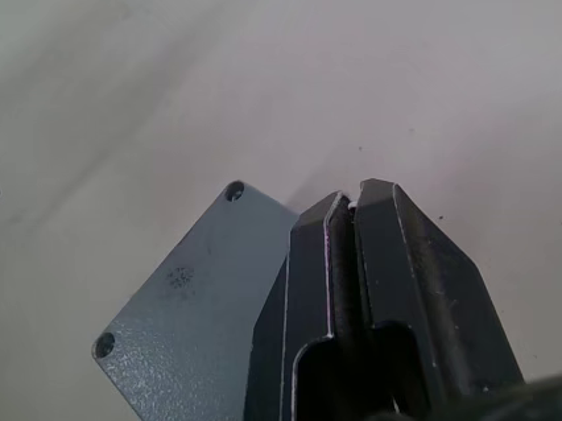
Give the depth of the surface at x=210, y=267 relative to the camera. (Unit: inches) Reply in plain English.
The distance from the camera to the surface at x=210, y=267 is 5.1 in.
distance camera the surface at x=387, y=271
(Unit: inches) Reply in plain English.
The camera depth at the surface at x=387, y=271 is 2.6 in.
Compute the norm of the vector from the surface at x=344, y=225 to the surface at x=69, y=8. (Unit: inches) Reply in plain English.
Measured point to point, the surface at x=344, y=225 and the surface at x=69, y=8 are 13.3 in apart.
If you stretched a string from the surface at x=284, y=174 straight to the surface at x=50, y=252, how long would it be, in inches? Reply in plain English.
Going straight from the surface at x=284, y=174 to the surface at x=50, y=252 covers 4.1 in.
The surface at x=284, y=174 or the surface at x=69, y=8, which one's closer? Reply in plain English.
Comparing how far the surface at x=69, y=8 and the surface at x=284, y=174 are from the camera, the nearer is the surface at x=284, y=174.
